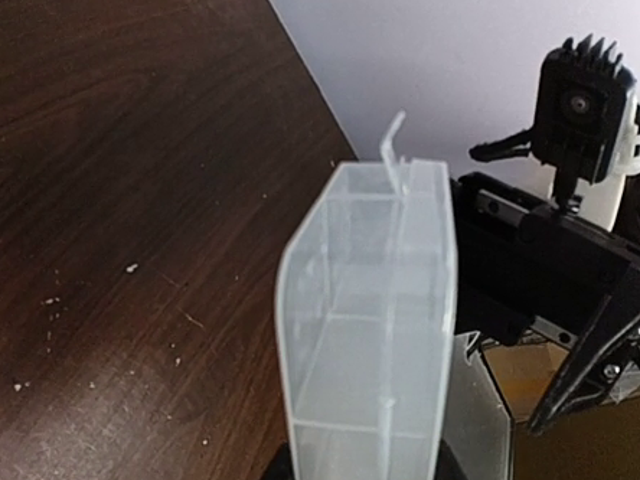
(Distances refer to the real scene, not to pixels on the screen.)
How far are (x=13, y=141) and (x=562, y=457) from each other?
2994 millimetres

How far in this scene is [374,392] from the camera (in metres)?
0.065

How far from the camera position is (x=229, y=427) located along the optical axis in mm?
310

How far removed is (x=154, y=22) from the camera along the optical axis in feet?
1.144

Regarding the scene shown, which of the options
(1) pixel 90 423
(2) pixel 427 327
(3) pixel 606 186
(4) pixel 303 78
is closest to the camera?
(2) pixel 427 327

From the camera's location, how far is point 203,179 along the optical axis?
0.357 metres

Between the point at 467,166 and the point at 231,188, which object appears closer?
the point at 231,188

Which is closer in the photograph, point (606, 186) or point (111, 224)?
point (606, 186)

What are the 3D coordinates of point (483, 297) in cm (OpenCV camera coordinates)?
(7.7, 2.8, 22.1)

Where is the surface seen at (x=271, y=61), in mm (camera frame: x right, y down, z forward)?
(-53, -189, 490)

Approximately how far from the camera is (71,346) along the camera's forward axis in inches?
9.14

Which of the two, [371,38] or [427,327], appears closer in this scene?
[427,327]

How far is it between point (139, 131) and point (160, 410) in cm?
18.2

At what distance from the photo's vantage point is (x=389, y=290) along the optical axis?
6.1 centimetres

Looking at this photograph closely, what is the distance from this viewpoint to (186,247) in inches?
12.81

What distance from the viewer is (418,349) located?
2.40 inches

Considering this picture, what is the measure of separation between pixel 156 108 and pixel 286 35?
26.1cm

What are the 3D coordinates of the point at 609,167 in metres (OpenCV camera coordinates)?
(0.111, -0.027, 0.162)

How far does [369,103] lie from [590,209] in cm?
45.3

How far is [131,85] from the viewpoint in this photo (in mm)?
316

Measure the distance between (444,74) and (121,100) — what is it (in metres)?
0.406

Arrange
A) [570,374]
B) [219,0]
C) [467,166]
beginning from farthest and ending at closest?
[467,166] > [219,0] > [570,374]
